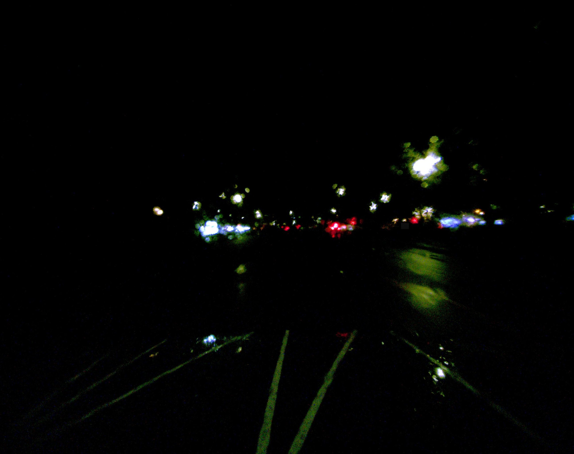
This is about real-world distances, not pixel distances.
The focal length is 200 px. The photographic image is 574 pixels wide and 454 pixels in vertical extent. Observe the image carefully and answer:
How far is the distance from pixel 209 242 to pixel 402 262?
610 inches

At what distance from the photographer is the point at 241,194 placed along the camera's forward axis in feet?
127

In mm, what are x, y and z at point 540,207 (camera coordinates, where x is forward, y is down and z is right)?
(49430, -5388, 61860)

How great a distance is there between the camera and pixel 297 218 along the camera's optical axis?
43.1 metres

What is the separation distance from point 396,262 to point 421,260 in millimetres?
1547

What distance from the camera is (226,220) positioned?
164 feet

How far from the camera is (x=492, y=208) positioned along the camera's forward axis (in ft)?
171

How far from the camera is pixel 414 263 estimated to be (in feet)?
27.6

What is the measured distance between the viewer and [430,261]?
8884mm

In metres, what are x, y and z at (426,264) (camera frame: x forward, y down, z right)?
(8.27, 1.43, 5.70)

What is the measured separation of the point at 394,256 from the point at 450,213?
2354 inches

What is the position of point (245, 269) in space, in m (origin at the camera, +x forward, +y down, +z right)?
(8.22, 1.64, -1.76)

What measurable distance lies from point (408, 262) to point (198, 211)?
62.2 metres

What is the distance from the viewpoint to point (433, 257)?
9822mm

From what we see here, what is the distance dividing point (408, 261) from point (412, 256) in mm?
1910

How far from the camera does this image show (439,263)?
8.45 meters

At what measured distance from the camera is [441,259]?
9.31 meters
